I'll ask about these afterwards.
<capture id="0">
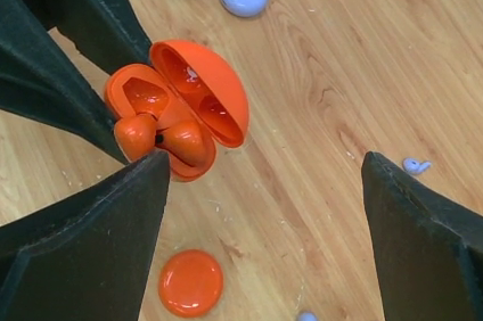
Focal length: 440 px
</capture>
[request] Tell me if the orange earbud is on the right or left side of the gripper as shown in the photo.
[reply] Left.
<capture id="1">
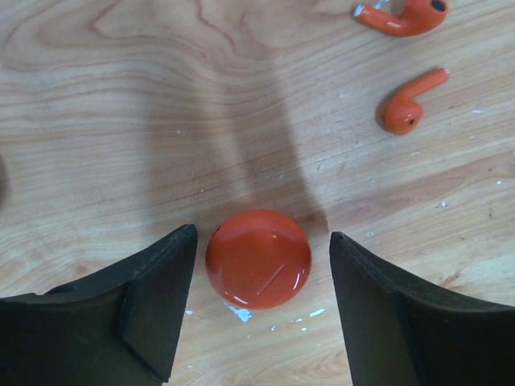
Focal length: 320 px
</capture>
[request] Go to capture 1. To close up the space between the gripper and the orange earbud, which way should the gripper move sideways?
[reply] Right.
